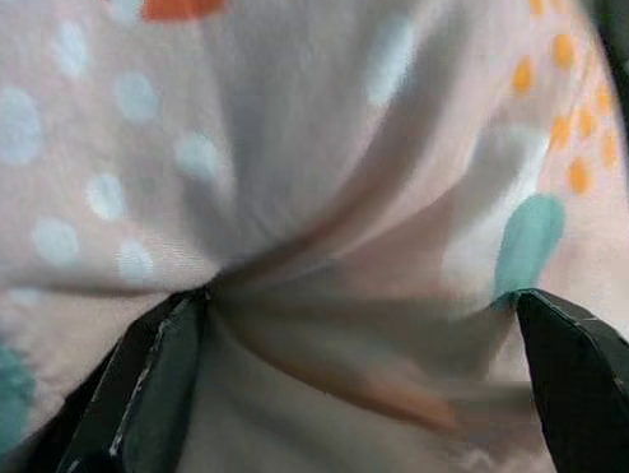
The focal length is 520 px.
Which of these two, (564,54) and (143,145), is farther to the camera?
(564,54)

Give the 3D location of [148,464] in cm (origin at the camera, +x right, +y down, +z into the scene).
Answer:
(-2.4, 3.3, 7.4)

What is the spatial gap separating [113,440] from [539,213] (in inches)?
3.47

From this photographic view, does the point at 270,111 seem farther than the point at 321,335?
No

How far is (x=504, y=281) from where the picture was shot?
0.344 feet

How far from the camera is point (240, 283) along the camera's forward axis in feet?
0.334

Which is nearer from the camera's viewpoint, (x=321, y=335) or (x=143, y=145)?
(x=143, y=145)

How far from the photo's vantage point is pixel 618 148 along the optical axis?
0.407 feet

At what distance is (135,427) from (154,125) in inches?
1.57

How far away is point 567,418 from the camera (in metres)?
0.087

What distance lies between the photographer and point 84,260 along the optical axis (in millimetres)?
66

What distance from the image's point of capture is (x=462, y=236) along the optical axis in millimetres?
92

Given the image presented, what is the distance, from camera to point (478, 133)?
8.9cm

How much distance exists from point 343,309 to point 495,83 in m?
0.048

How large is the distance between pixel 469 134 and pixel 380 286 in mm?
31

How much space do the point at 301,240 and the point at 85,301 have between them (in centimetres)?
3.4

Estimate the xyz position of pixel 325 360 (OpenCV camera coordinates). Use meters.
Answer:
(0.002, 0.024, 0.100)

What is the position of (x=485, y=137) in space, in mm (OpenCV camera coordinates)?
(31, -18, 92)

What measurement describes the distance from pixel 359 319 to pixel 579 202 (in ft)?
0.203

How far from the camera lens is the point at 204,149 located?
7.1 cm

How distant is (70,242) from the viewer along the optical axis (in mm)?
64
